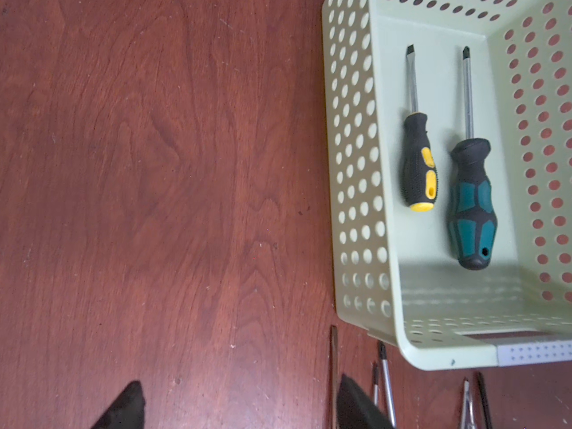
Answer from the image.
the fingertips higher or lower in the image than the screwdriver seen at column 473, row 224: Lower.
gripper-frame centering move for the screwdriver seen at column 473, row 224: 19 centimeters to the right / 3 centimeters down.
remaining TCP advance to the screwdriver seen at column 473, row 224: 16 centimeters.
